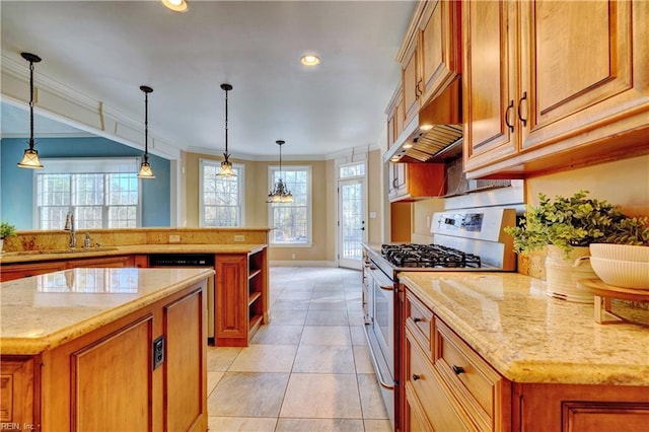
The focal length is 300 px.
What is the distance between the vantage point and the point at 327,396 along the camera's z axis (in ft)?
6.57

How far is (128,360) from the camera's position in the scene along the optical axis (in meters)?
1.04

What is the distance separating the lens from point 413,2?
2.02 m

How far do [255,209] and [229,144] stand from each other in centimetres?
174

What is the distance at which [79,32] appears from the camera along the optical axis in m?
2.40

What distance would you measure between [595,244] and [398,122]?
1871mm

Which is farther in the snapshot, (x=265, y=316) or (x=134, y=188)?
(x=134, y=188)

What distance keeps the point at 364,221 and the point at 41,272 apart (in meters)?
5.10

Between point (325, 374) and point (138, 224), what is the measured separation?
17.2 feet

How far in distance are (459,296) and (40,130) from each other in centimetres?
787

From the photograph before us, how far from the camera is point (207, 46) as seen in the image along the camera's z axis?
2.57 m

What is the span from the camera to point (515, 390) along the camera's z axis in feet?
2.06

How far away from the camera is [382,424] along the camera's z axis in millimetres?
1733

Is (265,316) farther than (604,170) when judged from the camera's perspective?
Yes

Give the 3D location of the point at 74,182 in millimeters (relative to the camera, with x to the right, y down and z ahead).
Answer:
(-4980, -677, 5902)

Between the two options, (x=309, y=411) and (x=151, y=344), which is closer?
(x=151, y=344)

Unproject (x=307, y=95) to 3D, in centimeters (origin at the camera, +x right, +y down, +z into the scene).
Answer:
(-21, -150, 371)

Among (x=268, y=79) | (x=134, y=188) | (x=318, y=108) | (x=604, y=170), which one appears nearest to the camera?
(x=604, y=170)

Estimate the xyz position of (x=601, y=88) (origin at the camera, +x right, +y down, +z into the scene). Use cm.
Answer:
(69, -31, 73)

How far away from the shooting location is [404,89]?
2.22m

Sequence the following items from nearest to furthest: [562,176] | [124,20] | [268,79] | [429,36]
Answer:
1. [562,176]
2. [429,36]
3. [124,20]
4. [268,79]

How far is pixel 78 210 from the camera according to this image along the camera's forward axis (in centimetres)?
594

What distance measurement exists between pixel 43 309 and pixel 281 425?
1375mm
